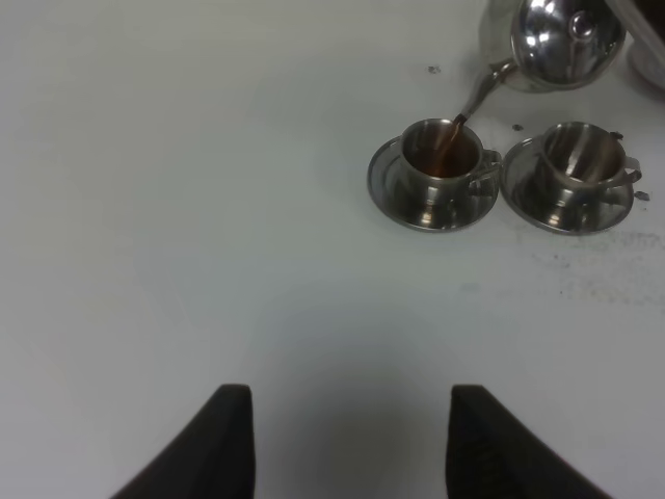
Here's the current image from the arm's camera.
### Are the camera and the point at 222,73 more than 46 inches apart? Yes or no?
No

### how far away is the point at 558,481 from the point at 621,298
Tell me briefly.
Roughly 13.7 inches in a straight line.

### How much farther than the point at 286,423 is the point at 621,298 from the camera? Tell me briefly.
Estimated 2.1 inches.

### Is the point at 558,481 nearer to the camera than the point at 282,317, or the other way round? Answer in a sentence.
The point at 558,481 is closest.

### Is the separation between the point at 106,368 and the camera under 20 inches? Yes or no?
Yes

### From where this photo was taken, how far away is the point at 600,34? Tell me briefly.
Approximately 14.3 inches.

